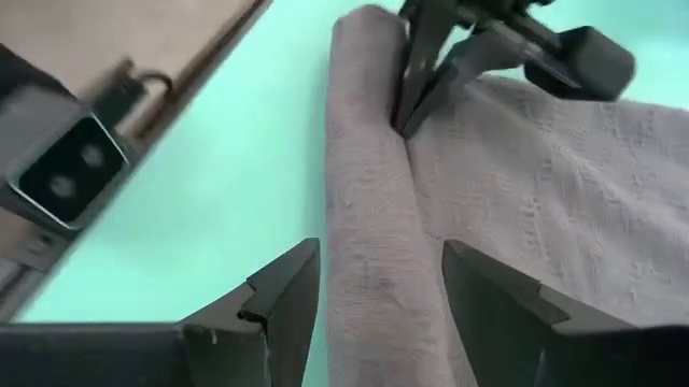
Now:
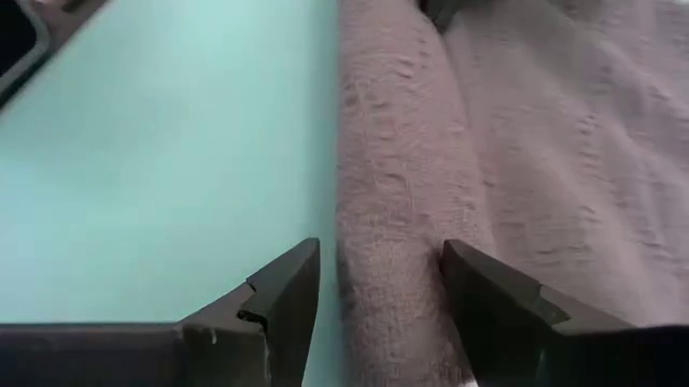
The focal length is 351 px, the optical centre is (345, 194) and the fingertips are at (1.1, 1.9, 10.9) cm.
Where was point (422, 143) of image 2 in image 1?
[386, 231]
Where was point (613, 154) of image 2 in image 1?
[553, 232]
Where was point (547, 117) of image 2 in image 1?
[496, 203]
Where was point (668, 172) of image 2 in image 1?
[600, 246]
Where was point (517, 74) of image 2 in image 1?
[472, 167]
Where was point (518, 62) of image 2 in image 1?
[474, 157]
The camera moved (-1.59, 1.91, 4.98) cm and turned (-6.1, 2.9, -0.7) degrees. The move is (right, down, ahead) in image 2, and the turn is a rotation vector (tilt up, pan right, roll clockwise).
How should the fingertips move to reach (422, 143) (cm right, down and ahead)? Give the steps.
In image 1: (386, 231)
Lens distortion: small
Without the rotation = (386, 231) rotated by (6.1, -2.9, 0.7) degrees = (368, 194)
Shift in x = 368 - 422 = -54 px
Pixels from centre = 368 - 345 = 23 px
Depth = (focal length * move right - pixels from centre * move ahead) / shift = (351 * (-1.59) - 23 * 4.98) / (-54) = (-558.09 - 114.54) / (-54) = -672.63 / (-54) = 12.5 cm
Right of the camera = (x - centre x) * depth / focal length = (422 - 345) * 12.5 / 351 = 2.7 cm
Down from the camera = (y - centre y) * depth / focal length = (143 - 194) * 12.5 / 351 = -1.8 cm
From the fingertips = (right, down, depth) - fingertips = (2.7, -1.8, 12.5) - (1.1, 1.9, 10.9) = (1.6, -3.7, 1.6) cm
Would the fingertips close on that exact spot? no
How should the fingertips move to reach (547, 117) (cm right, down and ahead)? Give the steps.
In image 1: (496, 203)
Lens distortion: small
Without the rotation = (496, 203) rotated by (6.1, -2.9, 0.7) degrees = (476, 167)
Shift in x = 476 - 547 = -71 px
Pixels from centre = 476 - 345 = 131 px
Depth = (focal length * move right - pixels from centre * move ahead) / shift = (351 * (-1.59) - 131 * 4.98) / (-71) = (-558.09 - 652.38) / (-71) = -1210.47 / (-71) = 17.0 cm
Right of the camera = (x - centre x) * depth / focal length = (547 - 345) * 17.0 / 351 = 9.8 cm
Down from the camera = (y - centre y) * depth / focal length = (117 - 194) * 17.0 / 351 = -3.7 cm
From the fingertips = (right, down, depth) - fingertips = (9.8, -3.7, 17.0) - (1.1, 1.9, 10.9) = (8.7, -5.6, 6.1) cm
Would the fingertips close on that exact spot? no
